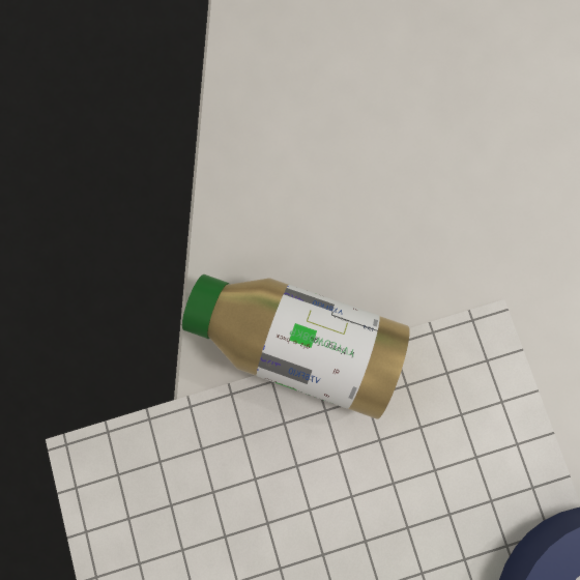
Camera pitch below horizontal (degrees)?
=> 81 deg.
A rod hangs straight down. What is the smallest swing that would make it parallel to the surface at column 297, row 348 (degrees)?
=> 76 deg.
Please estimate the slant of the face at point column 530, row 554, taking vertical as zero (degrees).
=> 0 deg.
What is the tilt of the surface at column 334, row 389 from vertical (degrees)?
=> 41 deg.
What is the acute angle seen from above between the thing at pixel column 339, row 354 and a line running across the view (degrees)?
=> 19 deg.
